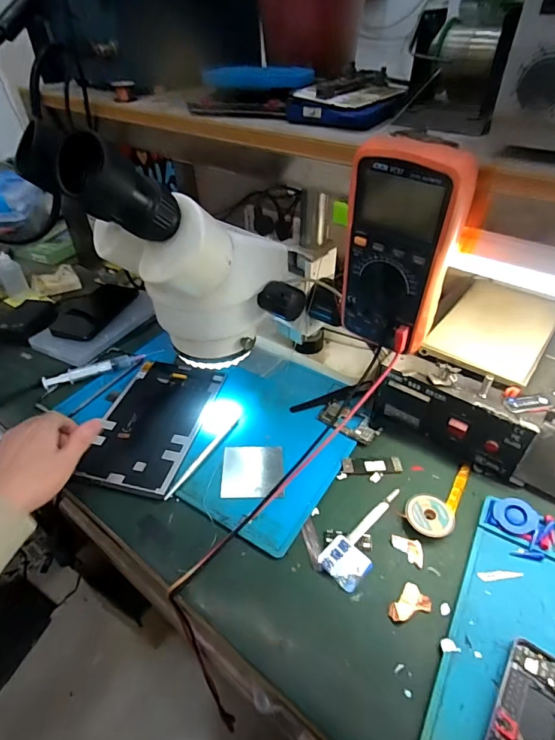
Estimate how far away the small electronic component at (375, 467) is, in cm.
47.2
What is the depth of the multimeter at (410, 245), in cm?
36.1
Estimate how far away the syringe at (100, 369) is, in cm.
59.4
